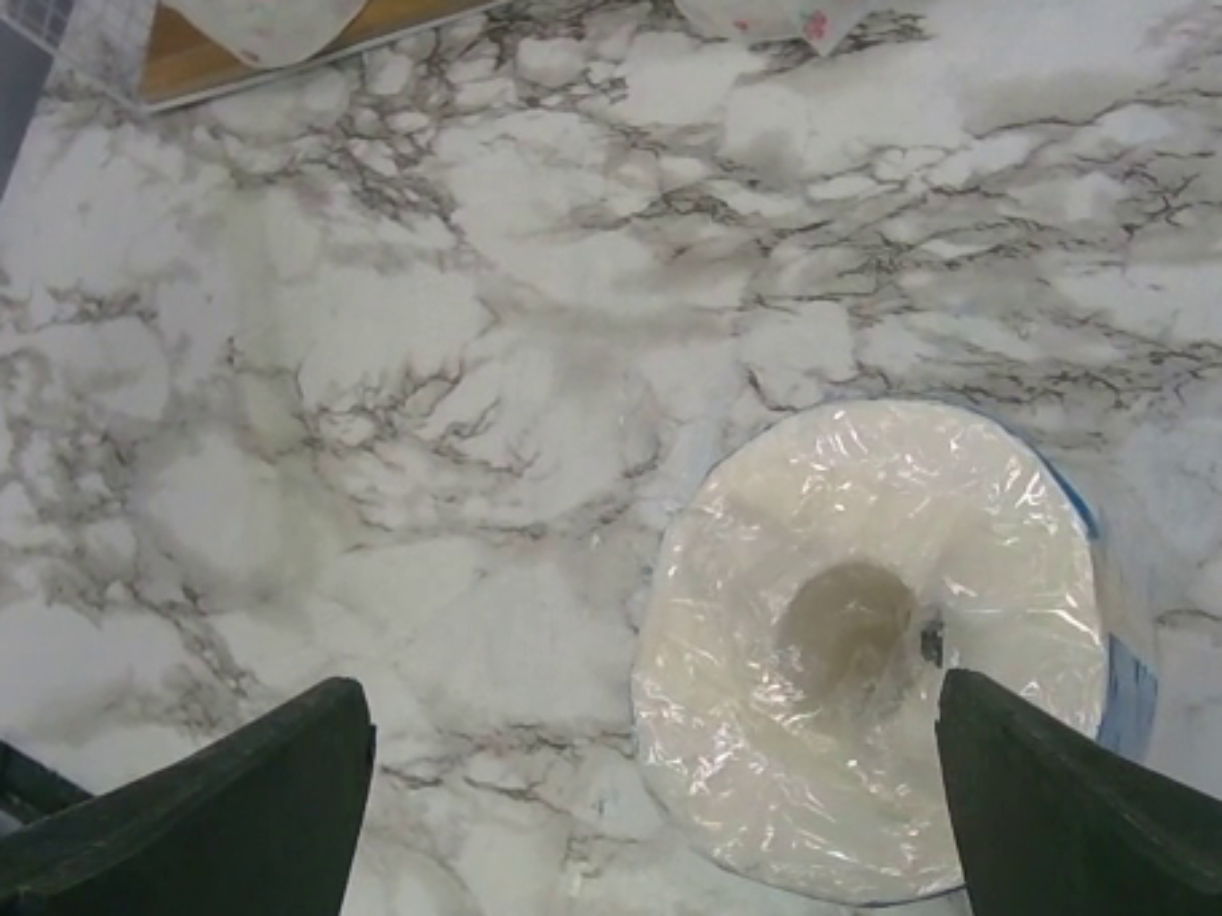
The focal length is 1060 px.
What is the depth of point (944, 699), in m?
0.15
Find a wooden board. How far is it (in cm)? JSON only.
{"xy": [186, 65], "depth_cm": 54.2}
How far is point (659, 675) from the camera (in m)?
0.25
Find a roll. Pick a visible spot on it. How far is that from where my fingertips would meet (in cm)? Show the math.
Where the fingertips would meet: pixel (648, 701), depth: about 14.9 cm
Roll: pixel (884, 543), depth: about 22.7 cm
Forward = object depth - fingertip depth = 22.7 - 14.9 = 7.8 cm
Right of the fingertips: about 4.7 cm
Down from the fingertips: about -2.3 cm
Straight-line distance = sqrt(forward^2 + right^2 + down^2) = sqrt(7.8^2 + 4.7^2 + (-2.3)^2) = 9.4 cm
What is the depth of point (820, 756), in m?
0.22
